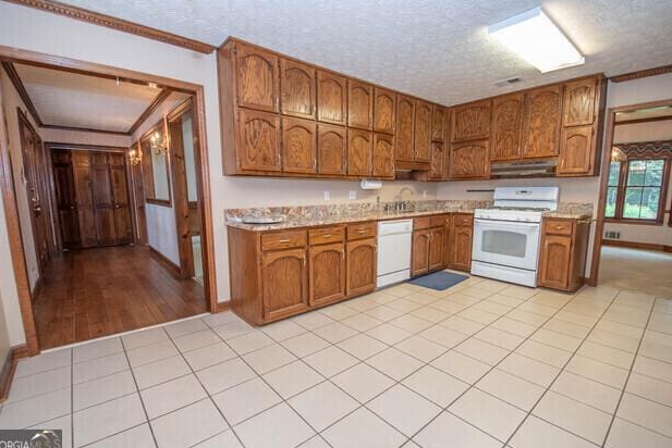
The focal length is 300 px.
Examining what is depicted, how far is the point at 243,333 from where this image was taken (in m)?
2.62

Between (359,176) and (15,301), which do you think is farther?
(359,176)

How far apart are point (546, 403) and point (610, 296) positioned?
265 centimetres

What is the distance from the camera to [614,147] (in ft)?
21.3

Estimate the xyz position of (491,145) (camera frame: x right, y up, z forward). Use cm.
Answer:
(224, 114, 438)

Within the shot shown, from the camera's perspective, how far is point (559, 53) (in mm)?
2781

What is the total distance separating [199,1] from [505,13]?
2200 mm

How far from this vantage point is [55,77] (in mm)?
3343

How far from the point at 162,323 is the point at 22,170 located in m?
2.80

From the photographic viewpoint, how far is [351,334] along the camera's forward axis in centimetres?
260

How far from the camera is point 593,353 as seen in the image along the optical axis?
2323mm

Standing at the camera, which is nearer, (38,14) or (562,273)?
(38,14)

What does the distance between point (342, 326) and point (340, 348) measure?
1.24 feet

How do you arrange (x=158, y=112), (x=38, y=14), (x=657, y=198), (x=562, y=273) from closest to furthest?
(x=38, y=14) → (x=562, y=273) → (x=158, y=112) → (x=657, y=198)

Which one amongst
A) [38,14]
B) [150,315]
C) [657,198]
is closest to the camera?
[38,14]

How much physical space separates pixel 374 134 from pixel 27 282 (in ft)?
11.6

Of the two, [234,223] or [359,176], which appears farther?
[359,176]

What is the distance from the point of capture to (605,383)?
198cm

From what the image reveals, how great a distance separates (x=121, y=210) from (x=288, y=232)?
19.6 ft

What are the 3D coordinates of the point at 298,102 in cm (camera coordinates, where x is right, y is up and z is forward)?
(-38, 123, 304)

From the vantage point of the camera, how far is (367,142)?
12.3 feet

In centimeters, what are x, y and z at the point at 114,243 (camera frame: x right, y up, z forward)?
(-499, -43, 673)

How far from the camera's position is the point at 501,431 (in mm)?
1581
